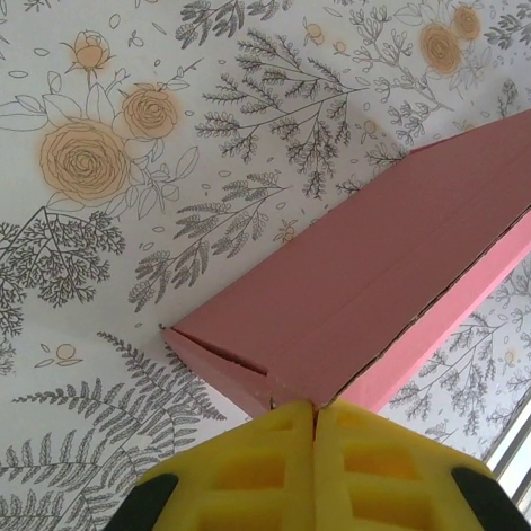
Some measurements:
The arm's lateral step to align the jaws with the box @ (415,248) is 3.5cm to the right.
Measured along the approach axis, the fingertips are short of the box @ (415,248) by 6.8cm.
